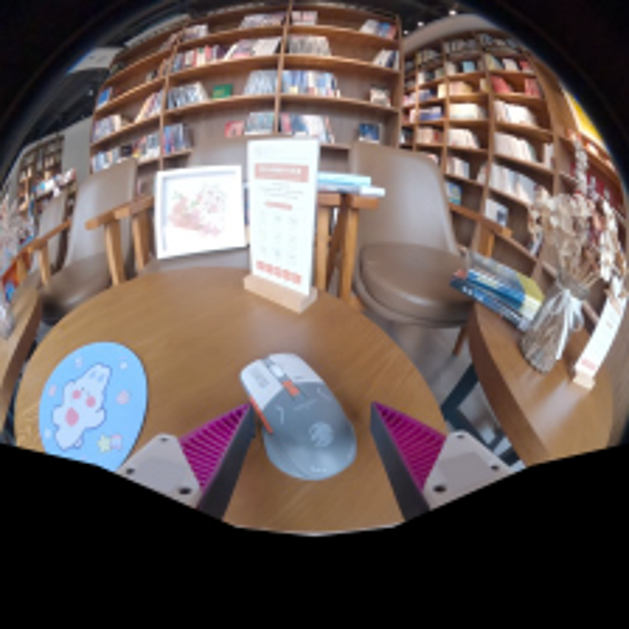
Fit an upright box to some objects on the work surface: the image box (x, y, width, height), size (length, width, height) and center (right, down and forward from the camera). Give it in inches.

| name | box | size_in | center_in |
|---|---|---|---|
| gray computer mouse | [241, 354, 116, 126] | [4.3, 2.5, 1.4] | [-0.6, 3.2, 7.2] |

